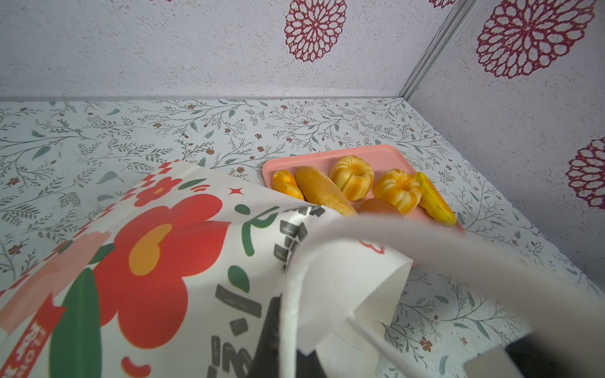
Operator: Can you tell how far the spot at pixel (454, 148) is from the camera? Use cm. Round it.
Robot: Close to 66 cm.
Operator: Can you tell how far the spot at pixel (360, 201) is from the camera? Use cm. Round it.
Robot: Close to 44 cm.
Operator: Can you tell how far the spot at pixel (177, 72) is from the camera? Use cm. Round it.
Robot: Close to 51 cm.
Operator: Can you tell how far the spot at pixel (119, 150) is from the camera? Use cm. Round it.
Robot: Close to 39 cm.
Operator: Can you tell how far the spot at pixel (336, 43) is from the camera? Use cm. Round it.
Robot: Close to 60 cm.
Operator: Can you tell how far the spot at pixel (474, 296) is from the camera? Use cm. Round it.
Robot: Close to 37 cm.
